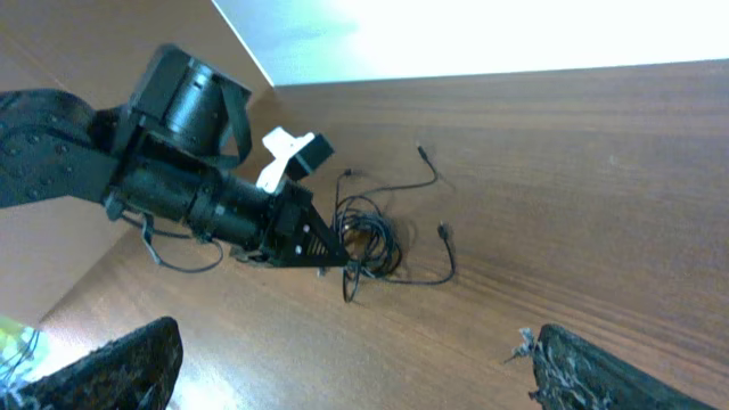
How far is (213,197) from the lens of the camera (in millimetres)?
292

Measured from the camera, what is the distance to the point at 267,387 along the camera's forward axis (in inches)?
17.38

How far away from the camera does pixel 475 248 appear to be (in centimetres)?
44.5

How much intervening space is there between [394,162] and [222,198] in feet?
1.217

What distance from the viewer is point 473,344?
373 mm

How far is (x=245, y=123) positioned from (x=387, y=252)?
0.273 metres

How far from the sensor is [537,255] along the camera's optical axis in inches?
15.95

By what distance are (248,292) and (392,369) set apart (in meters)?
0.271

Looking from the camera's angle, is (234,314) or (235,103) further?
(234,314)

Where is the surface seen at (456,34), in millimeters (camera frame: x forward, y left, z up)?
(652, -168, 300)

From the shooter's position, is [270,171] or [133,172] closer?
[133,172]

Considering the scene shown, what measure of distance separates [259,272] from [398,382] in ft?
0.969

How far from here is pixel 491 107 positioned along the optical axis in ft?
1.996

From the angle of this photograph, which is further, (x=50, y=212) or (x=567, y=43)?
(x=50, y=212)

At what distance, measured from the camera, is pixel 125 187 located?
0.263m

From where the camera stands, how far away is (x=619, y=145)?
17.85 inches

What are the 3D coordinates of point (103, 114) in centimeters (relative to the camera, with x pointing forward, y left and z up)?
(27.3, 19.3, 6.7)

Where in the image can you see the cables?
(370,246)
